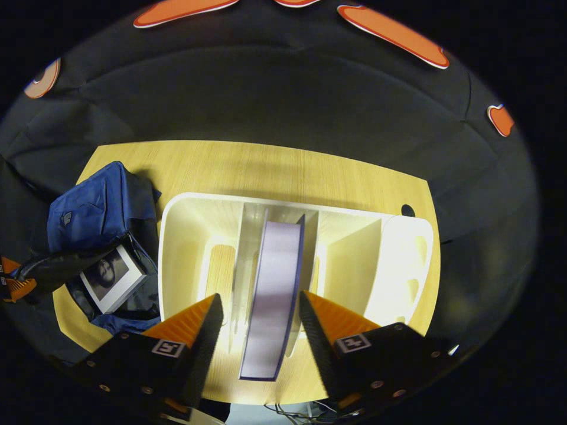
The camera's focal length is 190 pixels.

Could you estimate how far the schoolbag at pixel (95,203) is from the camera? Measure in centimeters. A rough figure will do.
~22 cm
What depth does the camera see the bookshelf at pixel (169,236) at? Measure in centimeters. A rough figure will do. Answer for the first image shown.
~19 cm
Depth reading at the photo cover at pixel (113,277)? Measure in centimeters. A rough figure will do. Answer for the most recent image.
~21 cm
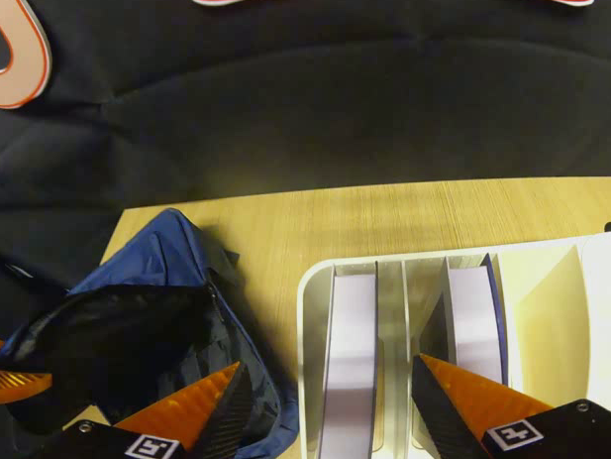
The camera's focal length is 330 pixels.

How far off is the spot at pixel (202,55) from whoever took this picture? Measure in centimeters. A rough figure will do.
~25 cm
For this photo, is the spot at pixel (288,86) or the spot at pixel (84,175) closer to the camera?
the spot at pixel (288,86)
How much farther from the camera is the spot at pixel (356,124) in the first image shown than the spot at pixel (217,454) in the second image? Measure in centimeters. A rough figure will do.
21 cm
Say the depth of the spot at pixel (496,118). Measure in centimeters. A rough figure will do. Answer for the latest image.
~32 cm
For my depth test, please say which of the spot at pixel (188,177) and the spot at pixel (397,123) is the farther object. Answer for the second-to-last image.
the spot at pixel (188,177)
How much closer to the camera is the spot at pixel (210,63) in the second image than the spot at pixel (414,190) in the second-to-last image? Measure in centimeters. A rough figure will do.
21 cm
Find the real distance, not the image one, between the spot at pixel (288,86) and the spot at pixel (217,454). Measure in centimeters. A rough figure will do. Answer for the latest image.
~33 cm
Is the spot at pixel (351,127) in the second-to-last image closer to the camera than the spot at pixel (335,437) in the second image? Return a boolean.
false
